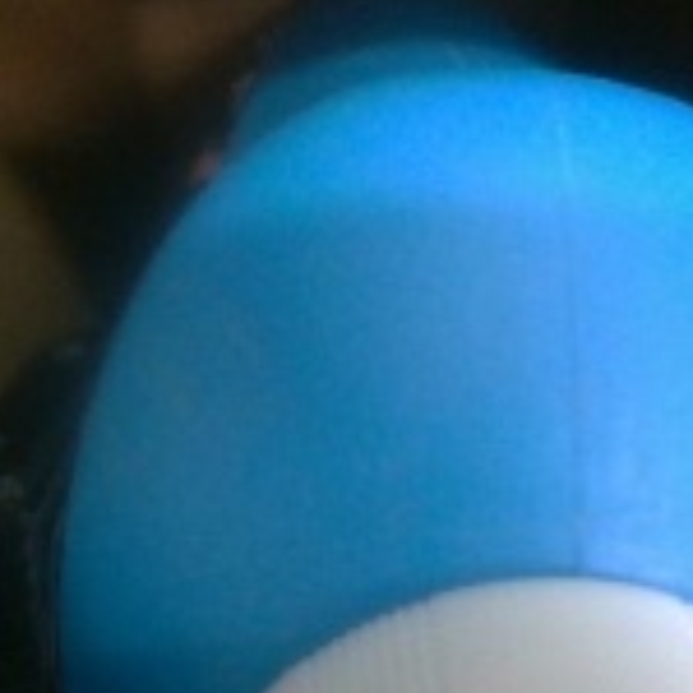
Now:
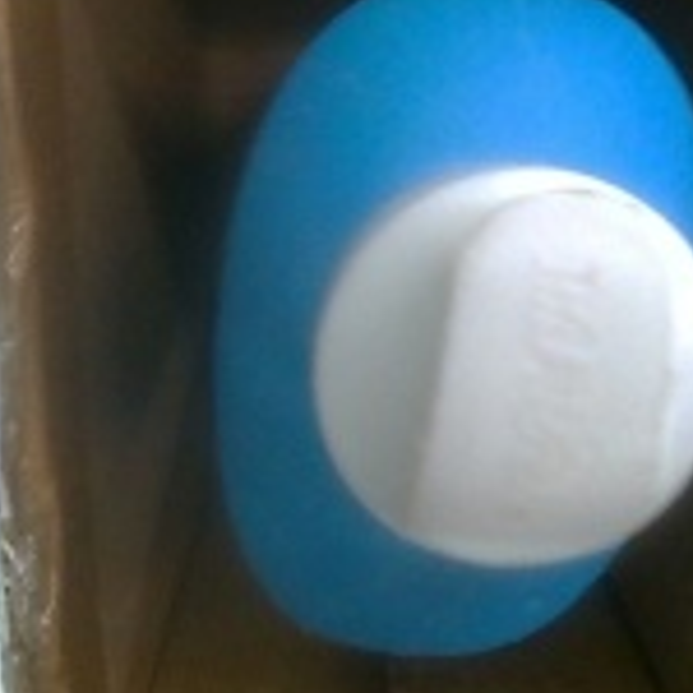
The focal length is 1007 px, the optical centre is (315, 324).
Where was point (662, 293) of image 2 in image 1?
moved
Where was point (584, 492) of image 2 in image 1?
out of view
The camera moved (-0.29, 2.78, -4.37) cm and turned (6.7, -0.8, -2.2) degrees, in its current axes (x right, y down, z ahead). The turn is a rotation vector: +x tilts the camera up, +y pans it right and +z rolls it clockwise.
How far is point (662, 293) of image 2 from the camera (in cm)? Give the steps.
In image 1: it moved, so can't triangulate
Depth by eye ≈ 7.0 cm
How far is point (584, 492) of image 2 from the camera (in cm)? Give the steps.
In image 1: out of view, so can't triangulate
Depth by eye ≈ 7.7 cm
